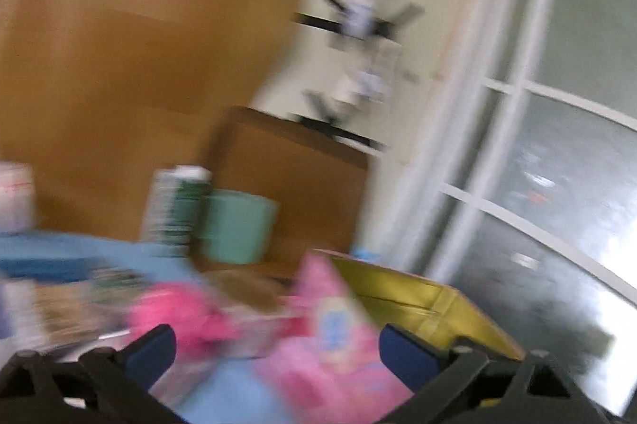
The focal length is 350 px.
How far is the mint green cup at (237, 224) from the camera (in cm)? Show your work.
Physical size ≈ 10.7 cm
Edge pixels: (226, 263), (247, 193)
Apparent size = sqrt((247 - 226)^2 + (263 - 193)^2) = 73 px
Depth = focal length * physical size / apparent size = 350 * 10.7 / 73 = 51.3 cm
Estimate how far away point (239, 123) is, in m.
0.500
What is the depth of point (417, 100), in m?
0.679
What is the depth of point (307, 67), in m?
0.529
